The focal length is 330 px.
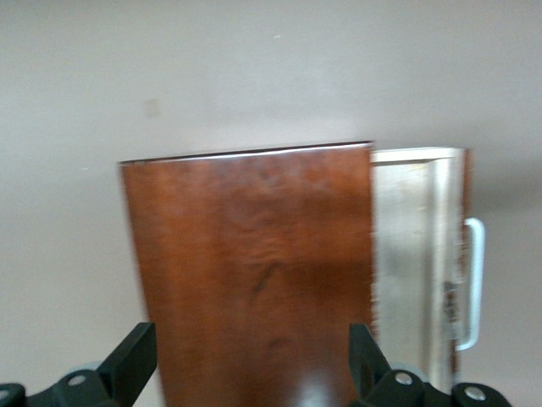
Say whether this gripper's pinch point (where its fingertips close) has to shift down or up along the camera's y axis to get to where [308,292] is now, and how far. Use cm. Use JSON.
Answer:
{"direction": "down", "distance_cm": 2.6}

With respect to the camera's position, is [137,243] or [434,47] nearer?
[137,243]

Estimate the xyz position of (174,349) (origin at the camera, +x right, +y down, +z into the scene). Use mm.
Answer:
(-115, 164, 376)

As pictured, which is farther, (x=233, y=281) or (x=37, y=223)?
(x=37, y=223)

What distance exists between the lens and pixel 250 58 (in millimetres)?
496

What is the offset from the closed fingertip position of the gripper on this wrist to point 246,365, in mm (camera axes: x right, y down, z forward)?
(-20, 117, 204)

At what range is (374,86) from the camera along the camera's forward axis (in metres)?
0.482

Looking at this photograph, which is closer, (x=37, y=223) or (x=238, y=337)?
(x=238, y=337)

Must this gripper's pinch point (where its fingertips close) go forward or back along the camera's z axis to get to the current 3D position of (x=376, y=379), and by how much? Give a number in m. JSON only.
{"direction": "back", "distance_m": 0.054}

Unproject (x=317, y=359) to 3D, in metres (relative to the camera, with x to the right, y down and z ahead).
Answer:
(0.047, 0.165, 0.355)

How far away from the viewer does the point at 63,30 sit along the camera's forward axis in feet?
1.715

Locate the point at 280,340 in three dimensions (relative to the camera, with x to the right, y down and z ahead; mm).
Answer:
(8, 145, 356)

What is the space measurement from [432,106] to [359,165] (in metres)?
0.254

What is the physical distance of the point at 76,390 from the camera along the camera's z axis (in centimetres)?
10.1

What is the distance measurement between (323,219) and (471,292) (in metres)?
0.364

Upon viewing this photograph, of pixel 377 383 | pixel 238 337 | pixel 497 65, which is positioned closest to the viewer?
pixel 377 383

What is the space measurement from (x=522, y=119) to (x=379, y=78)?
8.29 inches

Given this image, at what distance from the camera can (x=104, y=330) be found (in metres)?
0.636

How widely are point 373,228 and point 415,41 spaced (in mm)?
311

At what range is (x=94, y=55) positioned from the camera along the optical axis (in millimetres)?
525

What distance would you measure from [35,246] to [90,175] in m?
0.190

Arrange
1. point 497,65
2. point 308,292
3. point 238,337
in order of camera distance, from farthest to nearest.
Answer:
1. point 497,65
2. point 238,337
3. point 308,292

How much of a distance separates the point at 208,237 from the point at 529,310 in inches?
20.85

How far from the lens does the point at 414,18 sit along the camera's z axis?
45.6cm

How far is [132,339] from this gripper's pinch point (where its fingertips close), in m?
0.057

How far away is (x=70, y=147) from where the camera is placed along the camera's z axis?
1.852 ft

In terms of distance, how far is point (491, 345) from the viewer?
0.543m
